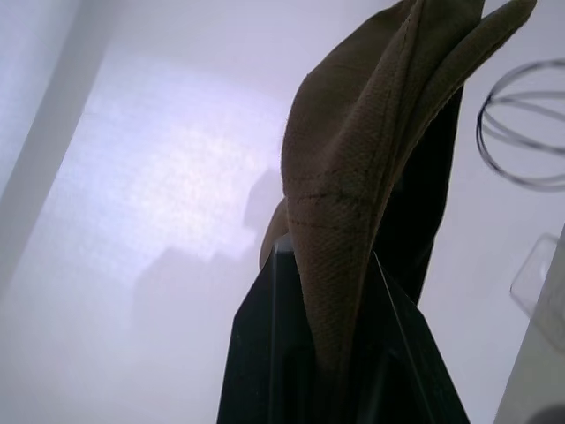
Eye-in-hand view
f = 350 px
> Tell me how far into the scene the brown cap located at column 353, row 176 sits, measured from the camera. (Unit: centimetres) Use a full sentence.
The brown cap located at column 353, row 176 has a depth from the camera of 6.0 centimeters.
> How distant is the brown cap located at column 353, row 176 from the spot at column 290, row 223 (centimetres)? Use a full sentence.
The 3D distance between the spot at column 290, row 223 and the brown cap located at column 353, row 176 comes to 1.5 centimeters.
> Could you estimate how far the spot at column 324, row 395 is from the camera (centimetres)? Use a full sentence.
The distance from the camera to the spot at column 324, row 395 is 6.1 centimeters.
> What's the camera's distance to the spot at column 409, row 46 (centimetres)? Use a full sentence.
The spot at column 409, row 46 appears at a camera distance of 7.0 centimeters.
